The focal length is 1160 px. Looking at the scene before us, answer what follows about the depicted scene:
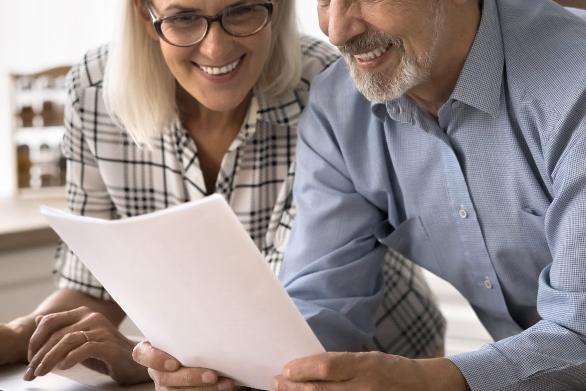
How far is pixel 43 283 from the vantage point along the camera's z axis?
2.68 m

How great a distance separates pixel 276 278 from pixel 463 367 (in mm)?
248

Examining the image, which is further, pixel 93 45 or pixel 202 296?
pixel 93 45

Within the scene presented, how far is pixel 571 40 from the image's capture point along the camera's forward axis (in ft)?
4.33

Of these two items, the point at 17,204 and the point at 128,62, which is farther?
the point at 17,204

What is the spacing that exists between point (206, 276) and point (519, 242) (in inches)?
17.8

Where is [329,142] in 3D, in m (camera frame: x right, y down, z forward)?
(0.05, -0.07, 1.48)

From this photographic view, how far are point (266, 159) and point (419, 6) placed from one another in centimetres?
46

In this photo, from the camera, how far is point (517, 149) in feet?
4.39

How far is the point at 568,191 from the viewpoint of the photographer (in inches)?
48.0

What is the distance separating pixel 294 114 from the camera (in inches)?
66.7

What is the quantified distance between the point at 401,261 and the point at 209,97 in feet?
1.40

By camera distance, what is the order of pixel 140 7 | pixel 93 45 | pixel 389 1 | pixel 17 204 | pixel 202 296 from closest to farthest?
1. pixel 202 296
2. pixel 389 1
3. pixel 140 7
4. pixel 17 204
5. pixel 93 45

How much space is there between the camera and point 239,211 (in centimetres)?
174

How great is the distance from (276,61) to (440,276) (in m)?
0.41

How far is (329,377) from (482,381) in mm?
158

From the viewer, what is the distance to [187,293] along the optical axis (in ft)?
3.68

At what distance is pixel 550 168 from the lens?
4.22 ft

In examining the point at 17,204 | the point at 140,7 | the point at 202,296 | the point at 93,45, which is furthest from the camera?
the point at 93,45

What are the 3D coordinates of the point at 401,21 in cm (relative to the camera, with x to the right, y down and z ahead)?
(12, -20, 133)

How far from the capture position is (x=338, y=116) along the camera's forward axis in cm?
147

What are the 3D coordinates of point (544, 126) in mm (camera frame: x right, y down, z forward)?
(278, -77, 1290)

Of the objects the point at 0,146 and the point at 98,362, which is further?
the point at 0,146
